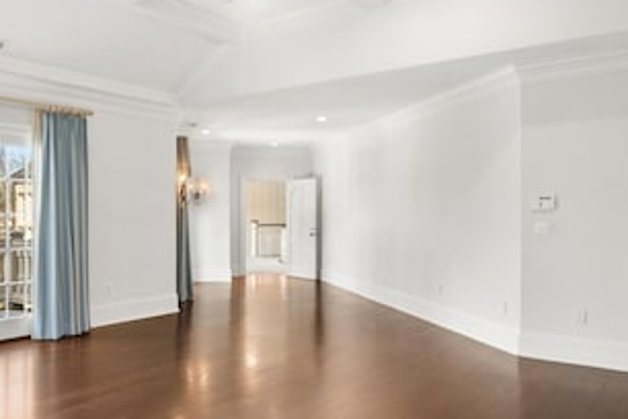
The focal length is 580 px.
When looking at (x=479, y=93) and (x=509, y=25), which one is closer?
(x=509, y=25)

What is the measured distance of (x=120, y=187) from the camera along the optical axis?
699 cm

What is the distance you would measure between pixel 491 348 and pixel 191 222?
661 centimetres

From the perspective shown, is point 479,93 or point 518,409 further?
point 479,93

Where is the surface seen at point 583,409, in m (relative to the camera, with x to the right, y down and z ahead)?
(1.80, 1.41, 4.52)

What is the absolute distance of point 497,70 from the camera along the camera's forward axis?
636 cm

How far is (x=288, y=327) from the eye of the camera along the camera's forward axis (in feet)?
23.0

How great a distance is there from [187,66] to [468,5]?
3172 millimetres

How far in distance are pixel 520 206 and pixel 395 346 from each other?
1806 millimetres

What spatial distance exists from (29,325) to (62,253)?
895mm

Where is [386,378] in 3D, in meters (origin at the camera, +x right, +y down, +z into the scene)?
(0.54, 1.41, 4.97)

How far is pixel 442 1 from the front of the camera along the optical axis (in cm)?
576

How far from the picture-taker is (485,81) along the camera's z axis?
6726 mm

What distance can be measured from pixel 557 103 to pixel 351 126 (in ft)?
13.6

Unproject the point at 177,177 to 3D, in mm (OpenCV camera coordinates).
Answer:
(-2070, -470, 8464)

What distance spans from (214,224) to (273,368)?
22.2 ft

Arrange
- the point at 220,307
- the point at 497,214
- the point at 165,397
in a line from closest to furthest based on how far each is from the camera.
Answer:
the point at 165,397
the point at 497,214
the point at 220,307

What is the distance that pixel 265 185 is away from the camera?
45.9ft

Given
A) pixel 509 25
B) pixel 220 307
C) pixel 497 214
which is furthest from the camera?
pixel 220 307

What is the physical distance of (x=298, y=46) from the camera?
6.62 m

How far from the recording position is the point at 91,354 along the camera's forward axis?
5294mm

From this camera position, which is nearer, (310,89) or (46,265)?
(46,265)

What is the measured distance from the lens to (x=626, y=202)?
5.82 m
